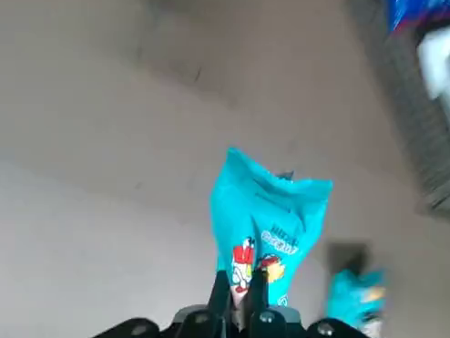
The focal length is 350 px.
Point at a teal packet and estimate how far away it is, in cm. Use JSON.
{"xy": [267, 216], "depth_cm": 14.6}
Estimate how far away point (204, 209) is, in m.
0.34
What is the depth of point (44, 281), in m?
0.30
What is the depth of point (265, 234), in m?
0.14
